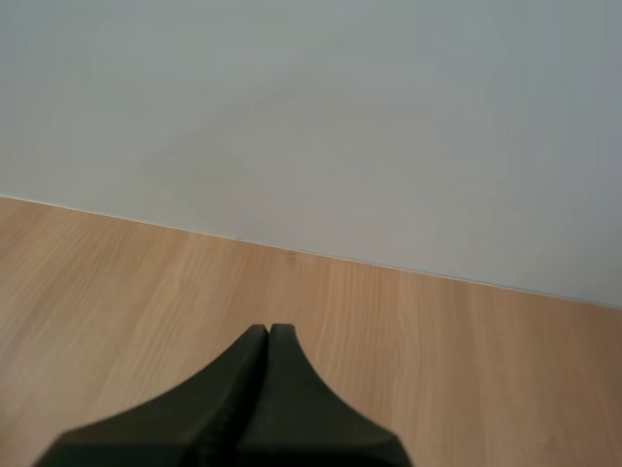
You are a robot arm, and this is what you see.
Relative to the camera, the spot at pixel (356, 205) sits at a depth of 399mm.
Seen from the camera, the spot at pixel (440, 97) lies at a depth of 295mm.
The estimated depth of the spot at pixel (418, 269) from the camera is 456mm.
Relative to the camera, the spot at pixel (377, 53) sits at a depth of 279mm.
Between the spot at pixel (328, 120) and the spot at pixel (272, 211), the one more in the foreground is the spot at pixel (328, 120).
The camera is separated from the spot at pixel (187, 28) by 292mm.
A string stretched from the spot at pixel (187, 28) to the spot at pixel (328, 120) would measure 133mm.
